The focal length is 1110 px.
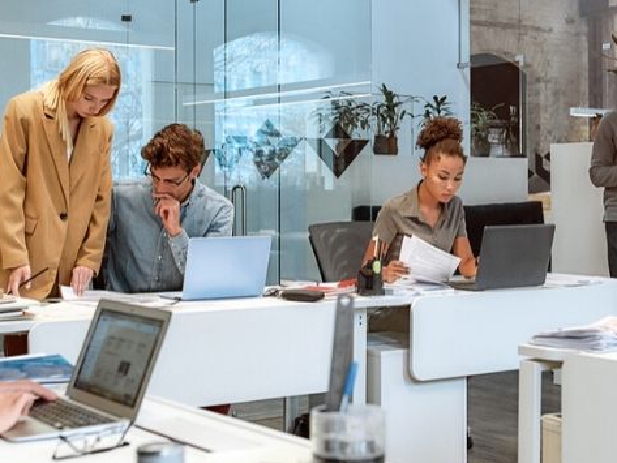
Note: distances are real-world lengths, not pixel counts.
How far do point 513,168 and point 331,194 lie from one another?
2430 millimetres

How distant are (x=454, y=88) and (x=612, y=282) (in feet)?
18.3

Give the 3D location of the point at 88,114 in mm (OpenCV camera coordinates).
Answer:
(-748, -398, 3780)

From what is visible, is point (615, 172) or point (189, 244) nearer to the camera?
point (189, 244)

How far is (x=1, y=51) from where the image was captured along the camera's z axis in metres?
5.88

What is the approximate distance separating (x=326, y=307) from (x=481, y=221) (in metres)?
5.34

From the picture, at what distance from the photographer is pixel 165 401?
7.08ft

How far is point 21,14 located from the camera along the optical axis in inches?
235

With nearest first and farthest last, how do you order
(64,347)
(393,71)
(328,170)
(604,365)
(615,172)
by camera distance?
(604,365) → (64,347) → (615,172) → (328,170) → (393,71)

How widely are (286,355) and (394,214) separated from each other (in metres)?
1.11

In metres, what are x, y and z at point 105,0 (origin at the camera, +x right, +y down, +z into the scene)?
(-1.16, -1.31, 6.35)

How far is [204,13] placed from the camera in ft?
22.4

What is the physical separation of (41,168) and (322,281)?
4.63ft

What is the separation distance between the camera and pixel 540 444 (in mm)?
2964

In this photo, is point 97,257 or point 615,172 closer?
point 97,257

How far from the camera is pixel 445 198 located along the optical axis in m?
4.47

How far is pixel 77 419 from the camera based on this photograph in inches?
72.0

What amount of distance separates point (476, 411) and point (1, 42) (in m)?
3.16

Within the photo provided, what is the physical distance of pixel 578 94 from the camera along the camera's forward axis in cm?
992

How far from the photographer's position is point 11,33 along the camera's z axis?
19.4ft

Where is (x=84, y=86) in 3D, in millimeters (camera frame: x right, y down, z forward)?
(-742, -478, 3686)

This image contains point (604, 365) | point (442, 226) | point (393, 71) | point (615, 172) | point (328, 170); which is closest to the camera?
point (604, 365)

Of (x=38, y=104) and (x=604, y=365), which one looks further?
(x=38, y=104)
